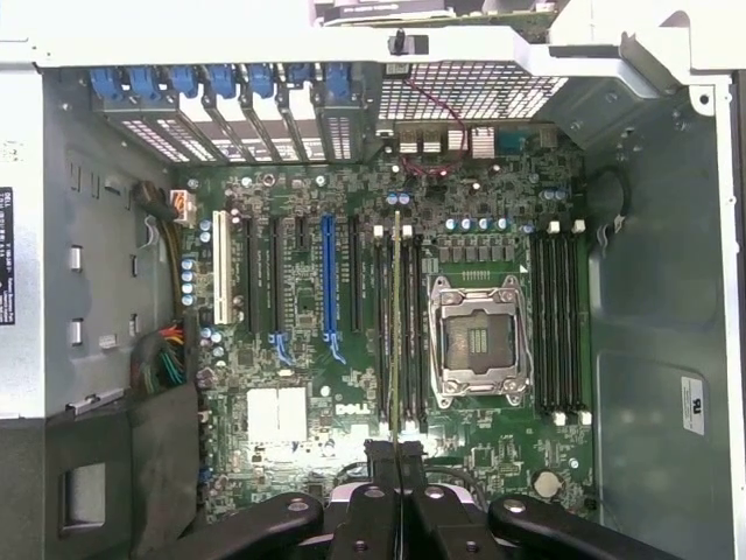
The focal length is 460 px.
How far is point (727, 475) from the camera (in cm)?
22.1
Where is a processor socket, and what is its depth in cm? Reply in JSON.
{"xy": [480, 356], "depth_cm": 36.0}
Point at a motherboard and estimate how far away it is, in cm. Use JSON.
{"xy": [335, 279], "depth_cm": 36.0}
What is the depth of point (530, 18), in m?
0.309
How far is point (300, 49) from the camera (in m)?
0.215
